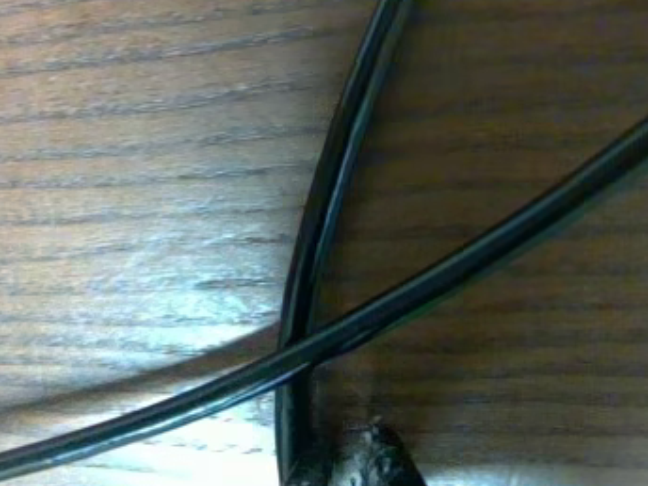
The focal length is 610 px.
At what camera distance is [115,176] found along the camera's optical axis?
92 millimetres

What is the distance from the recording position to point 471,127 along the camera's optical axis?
0.081 m

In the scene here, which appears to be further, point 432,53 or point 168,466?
point 168,466

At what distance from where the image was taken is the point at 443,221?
0.085 m

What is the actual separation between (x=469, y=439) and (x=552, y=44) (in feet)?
0.188

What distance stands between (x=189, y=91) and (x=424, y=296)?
4.4cm

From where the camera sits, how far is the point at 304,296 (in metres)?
0.090

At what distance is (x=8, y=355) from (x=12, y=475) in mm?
24

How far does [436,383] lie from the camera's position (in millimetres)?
91

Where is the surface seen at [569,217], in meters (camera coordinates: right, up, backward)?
(0.033, 0.003, -0.081)

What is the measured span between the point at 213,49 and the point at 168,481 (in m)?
0.071

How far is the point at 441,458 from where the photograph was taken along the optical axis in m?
0.093

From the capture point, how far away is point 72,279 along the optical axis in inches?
3.85

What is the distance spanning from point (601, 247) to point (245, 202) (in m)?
0.050

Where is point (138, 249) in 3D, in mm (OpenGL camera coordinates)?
(-28, -1, -94)

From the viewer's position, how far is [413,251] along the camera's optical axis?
0.087m

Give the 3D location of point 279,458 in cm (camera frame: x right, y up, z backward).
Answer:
(-0.7, -3.5, -9.7)

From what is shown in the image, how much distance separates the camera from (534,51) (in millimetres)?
78

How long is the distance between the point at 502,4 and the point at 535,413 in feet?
0.187
